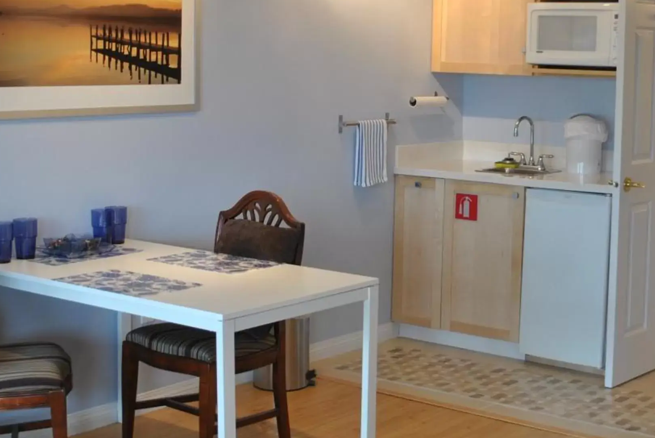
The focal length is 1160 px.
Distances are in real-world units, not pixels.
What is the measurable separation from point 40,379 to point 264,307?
0.75 metres

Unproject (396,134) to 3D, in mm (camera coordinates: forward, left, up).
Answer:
(5903, -356, 433)

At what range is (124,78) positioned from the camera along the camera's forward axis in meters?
4.56

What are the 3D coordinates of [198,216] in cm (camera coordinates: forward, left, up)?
(494, 54, 1)

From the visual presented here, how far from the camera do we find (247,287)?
3781 millimetres

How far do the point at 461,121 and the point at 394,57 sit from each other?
2.20 ft

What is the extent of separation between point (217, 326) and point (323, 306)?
49 cm

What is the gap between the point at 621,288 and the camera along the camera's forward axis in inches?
201

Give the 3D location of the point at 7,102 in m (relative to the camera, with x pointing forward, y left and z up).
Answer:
(4.17, 1.13, 0.42)

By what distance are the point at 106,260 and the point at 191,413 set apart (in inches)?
24.6

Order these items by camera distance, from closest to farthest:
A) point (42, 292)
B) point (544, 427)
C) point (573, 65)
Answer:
1. point (42, 292)
2. point (544, 427)
3. point (573, 65)

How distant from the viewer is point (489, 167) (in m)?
6.05

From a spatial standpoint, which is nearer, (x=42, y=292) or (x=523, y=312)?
(x=42, y=292)

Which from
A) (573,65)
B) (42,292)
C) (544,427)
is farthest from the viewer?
(573,65)

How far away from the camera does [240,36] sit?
5.04 m

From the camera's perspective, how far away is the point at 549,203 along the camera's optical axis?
535cm

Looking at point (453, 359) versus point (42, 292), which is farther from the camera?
point (453, 359)

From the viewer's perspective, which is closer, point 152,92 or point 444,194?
point 152,92

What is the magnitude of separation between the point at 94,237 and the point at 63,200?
0.18 meters

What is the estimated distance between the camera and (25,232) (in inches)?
162

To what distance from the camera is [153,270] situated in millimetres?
4006

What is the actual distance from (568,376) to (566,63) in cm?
148

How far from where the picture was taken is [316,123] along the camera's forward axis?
18.0ft
